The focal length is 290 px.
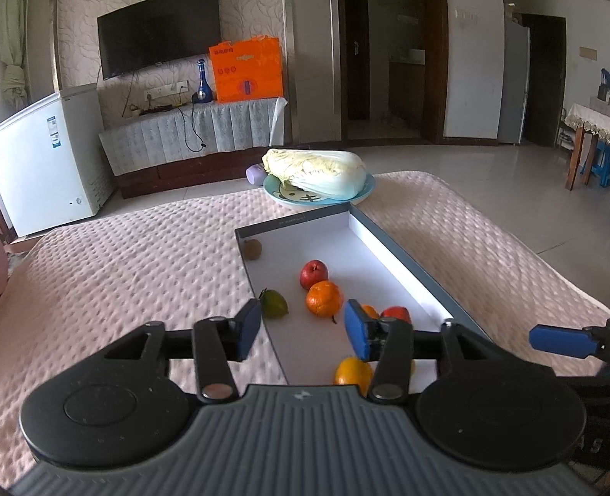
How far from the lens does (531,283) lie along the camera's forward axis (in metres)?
0.31

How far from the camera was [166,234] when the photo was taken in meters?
0.45

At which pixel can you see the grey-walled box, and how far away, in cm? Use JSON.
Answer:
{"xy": [401, 255], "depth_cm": 32.3}

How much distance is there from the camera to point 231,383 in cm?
6.5

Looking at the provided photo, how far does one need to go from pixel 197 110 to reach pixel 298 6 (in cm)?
106.9

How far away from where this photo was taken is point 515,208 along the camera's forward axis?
4.932 ft

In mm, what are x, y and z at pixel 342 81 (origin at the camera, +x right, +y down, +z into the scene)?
(283, -1248, 1894)

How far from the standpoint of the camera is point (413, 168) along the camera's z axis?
1.96 metres

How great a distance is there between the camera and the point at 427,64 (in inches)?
82.49

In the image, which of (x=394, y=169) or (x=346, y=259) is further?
(x=394, y=169)

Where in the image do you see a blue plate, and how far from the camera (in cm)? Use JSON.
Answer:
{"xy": [366, 191], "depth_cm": 48.7}

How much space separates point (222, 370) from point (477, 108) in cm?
306.1

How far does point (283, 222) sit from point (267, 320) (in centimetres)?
14.9

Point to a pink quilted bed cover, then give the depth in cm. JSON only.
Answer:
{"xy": [131, 267], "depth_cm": 38.5}

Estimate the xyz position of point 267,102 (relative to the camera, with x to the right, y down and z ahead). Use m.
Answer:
(-0.219, -0.848, 1.529)

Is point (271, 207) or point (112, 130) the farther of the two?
point (112, 130)

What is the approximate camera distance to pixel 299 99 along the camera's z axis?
191.4cm

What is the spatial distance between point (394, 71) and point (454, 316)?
3450 millimetres

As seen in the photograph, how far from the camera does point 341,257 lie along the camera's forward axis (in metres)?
0.38

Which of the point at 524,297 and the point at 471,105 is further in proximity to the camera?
the point at 471,105
